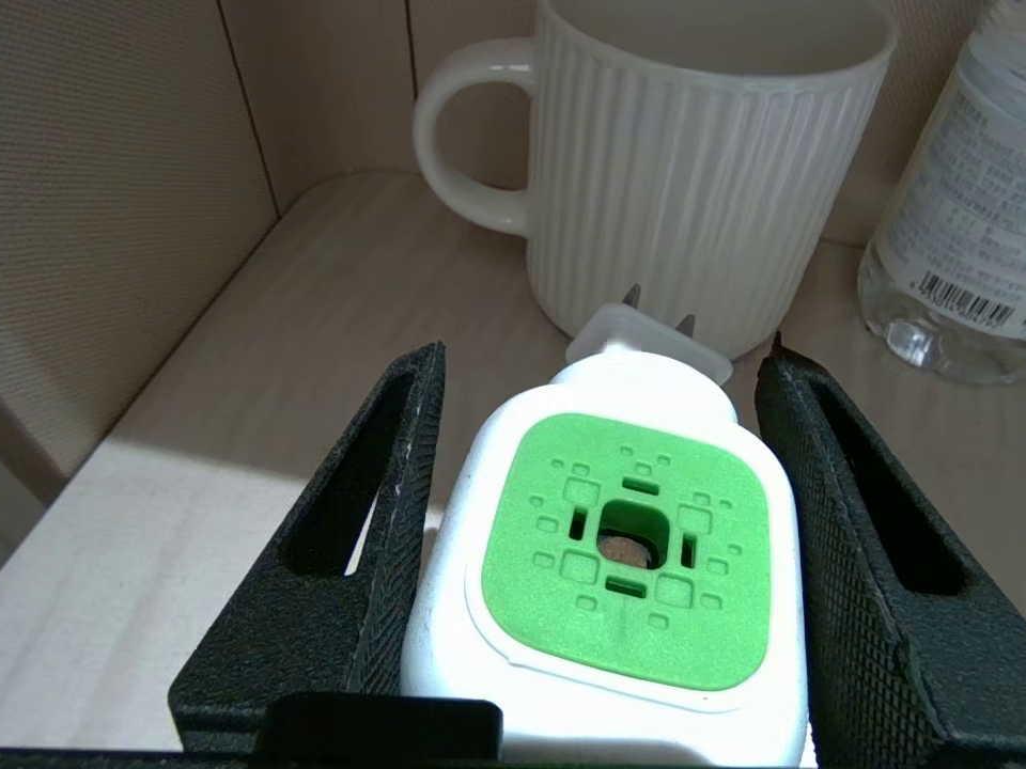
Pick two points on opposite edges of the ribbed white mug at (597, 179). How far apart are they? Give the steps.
True size: about 12.3 cm
Edges: (425, 179), (843, 179)
Size in pixels = 843 - 425 = 418 px
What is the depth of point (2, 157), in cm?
15.0
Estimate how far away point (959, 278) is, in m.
0.206
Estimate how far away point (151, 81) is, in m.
0.191
